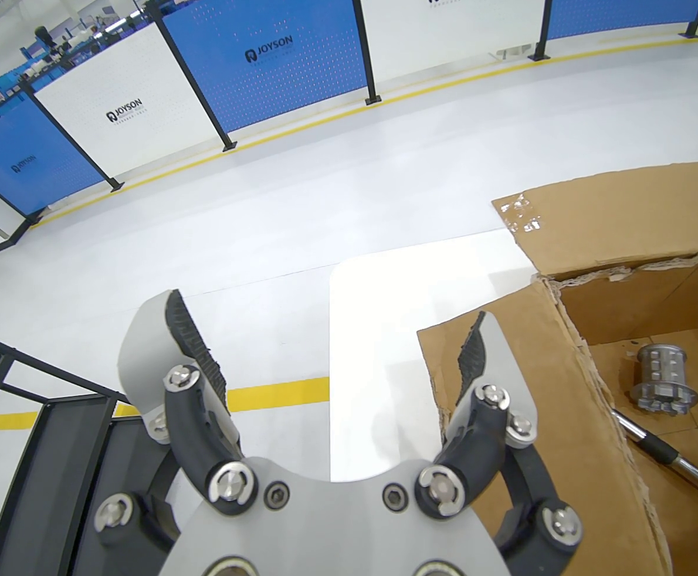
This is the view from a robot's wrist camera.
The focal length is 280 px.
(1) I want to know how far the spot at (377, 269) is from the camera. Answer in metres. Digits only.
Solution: 0.496
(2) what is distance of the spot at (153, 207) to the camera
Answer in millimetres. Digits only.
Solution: 2335
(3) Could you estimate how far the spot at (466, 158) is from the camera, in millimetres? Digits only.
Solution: 1786
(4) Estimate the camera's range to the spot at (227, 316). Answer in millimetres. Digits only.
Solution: 1423
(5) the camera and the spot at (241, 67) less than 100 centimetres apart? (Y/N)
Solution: N
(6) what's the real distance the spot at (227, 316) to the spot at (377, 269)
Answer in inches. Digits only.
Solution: 45.8
